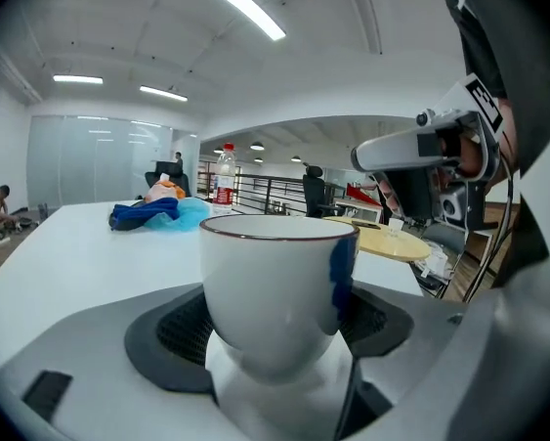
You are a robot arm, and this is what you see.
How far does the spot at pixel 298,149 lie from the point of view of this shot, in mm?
Around 5121 mm.
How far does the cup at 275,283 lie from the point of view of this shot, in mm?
Around 52 mm.
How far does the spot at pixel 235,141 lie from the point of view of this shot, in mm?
Around 4778 mm.
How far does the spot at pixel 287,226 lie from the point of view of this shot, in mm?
Around 99 mm.
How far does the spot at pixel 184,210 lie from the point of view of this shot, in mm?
Around 353 mm.
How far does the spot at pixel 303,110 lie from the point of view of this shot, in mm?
Around 2277 mm.
